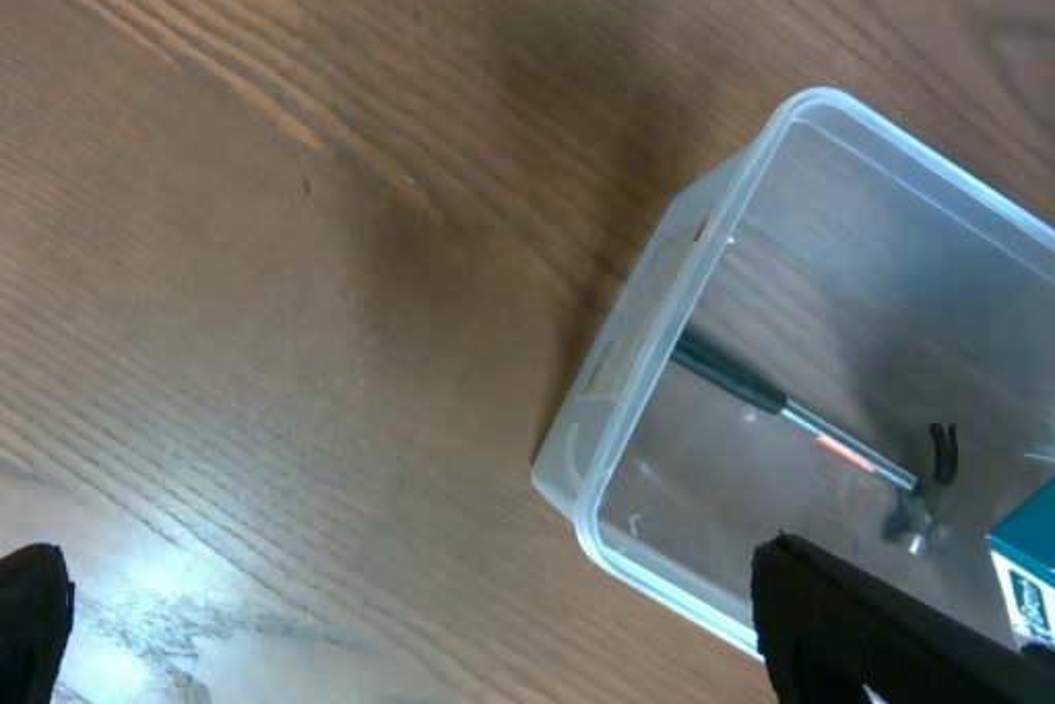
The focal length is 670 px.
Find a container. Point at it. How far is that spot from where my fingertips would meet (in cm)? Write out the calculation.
Where the fingertips would meet: at (428, 571), depth ≈ 9.5 cm
Container: at (839, 257), depth ≈ 34.2 cm
Forward = object depth − fingertip depth = 34.2 − 9.5 = 24.7 cm
Right of the fingertips ≈ 20.8 cm
Down from the fingertips ≈ -7.3 cm
Distance = √(forward² + right² + down²) = √(24.7² + 20.8² + (-7.3)²) = 33.1 cm
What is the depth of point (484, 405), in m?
0.31
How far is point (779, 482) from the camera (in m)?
0.33
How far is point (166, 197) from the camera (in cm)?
29.6
